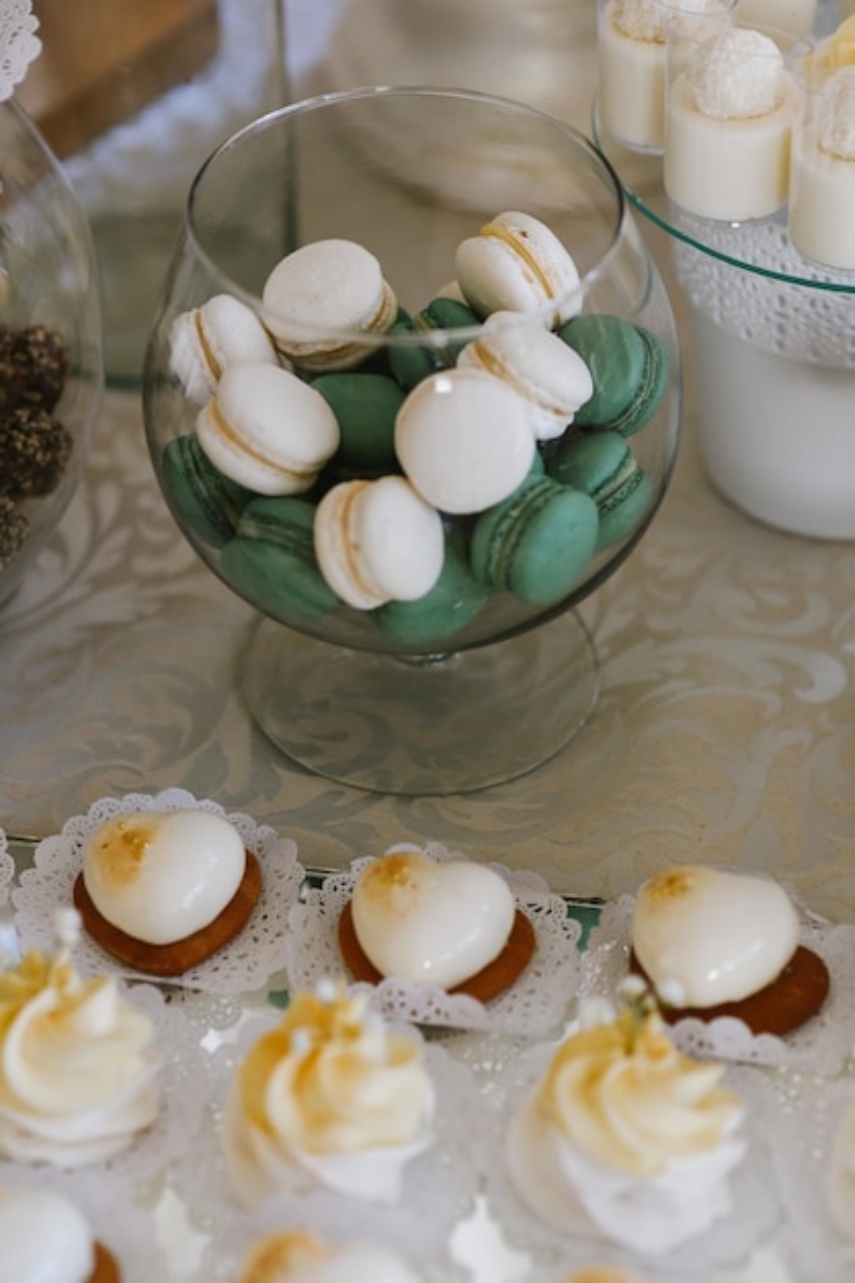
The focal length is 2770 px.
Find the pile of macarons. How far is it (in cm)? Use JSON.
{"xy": [411, 433], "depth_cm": 79.1}
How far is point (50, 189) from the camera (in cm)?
94.0
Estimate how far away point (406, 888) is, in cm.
80.4
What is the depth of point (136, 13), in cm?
116.9
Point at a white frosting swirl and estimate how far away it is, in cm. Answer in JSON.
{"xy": [327, 1103], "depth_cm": 73.5}
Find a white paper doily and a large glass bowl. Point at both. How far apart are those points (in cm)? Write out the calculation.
White paper doily: pixel (421, 1175), depth ≈ 75.7 cm
Large glass bowl: pixel (415, 236), depth ≈ 97.3 cm
Offset across the image ≈ 28.8 cm
Depth offset = 97.3 − 75.7 = 21.6 cm
Distance = √(offset across the image² + depth offset²) = √(28.8² + 21.6²) = 36.0 cm
